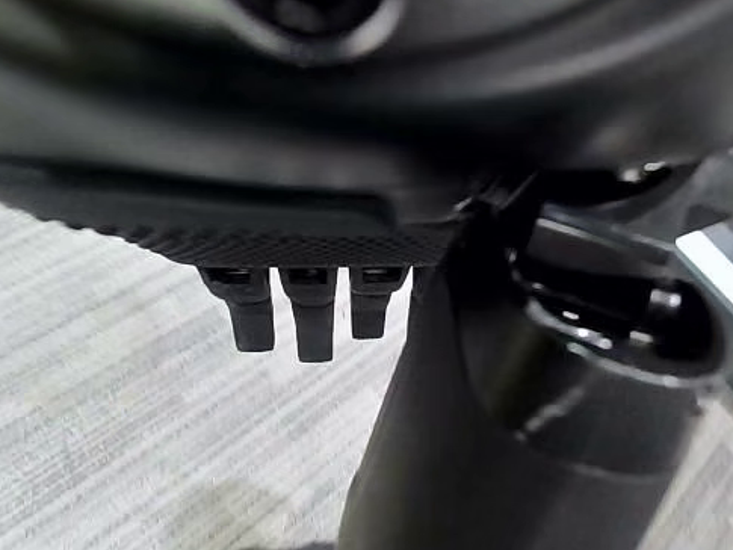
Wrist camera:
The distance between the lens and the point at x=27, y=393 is 0.532 m.
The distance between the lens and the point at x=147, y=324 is 0.596 m.
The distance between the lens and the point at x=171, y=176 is 0.063 m.
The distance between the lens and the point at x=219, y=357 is 0.600 m.
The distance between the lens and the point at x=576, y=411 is 0.062 m.
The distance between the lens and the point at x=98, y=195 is 0.065 m.
